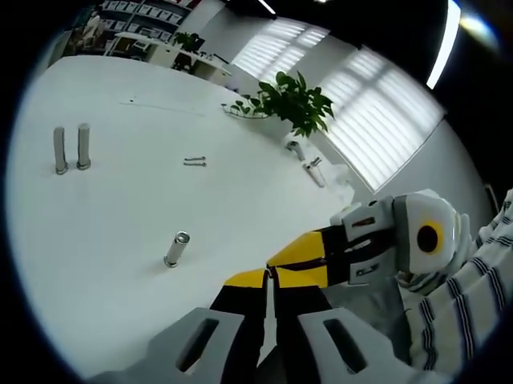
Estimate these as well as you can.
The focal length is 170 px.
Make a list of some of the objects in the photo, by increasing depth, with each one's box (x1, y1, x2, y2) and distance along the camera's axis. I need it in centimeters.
- silver metal cylinder: [164, 231, 190, 268]; 13.5 cm
- green potted plant: [222, 72, 334, 138]; 66.7 cm

